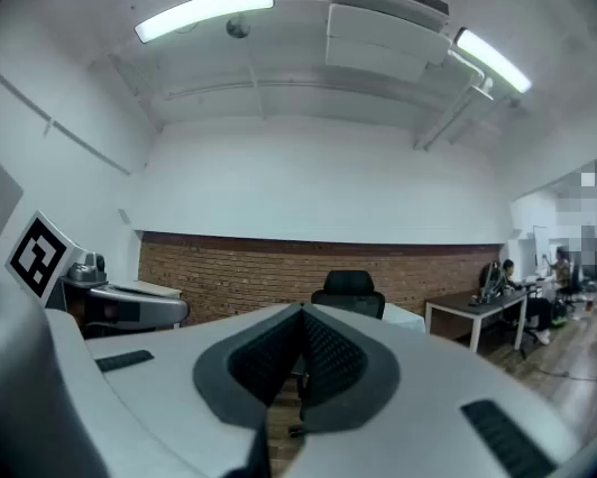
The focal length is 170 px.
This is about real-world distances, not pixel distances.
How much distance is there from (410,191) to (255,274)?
80.24 inches

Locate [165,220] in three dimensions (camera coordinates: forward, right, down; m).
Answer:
(1.748, -1.614, -0.197)

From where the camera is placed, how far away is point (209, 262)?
1.82 metres

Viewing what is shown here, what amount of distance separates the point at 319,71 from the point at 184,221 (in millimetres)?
2267

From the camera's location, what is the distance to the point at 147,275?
179.7cm

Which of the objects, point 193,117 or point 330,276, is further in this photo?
point 193,117

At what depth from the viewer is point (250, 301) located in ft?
5.77

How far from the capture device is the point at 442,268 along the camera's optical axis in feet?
5.82

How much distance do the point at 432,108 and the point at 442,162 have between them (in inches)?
30.40

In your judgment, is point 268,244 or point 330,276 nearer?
point 330,276

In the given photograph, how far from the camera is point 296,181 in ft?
5.81

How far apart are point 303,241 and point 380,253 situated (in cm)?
88.8

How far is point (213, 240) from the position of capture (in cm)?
184.8

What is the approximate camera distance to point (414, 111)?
156.6 centimetres

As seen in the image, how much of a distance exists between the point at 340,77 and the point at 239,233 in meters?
2.07

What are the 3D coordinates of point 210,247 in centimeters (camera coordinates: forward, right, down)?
(183.7, -101.4, 10.8)

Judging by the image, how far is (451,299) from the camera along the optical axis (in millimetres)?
1532

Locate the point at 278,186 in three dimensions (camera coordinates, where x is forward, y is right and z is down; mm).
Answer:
(1764, -214, -562)

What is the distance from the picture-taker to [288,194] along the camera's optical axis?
1.75 m

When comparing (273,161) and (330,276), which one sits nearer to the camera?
(330,276)

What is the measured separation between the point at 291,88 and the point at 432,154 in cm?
209.3
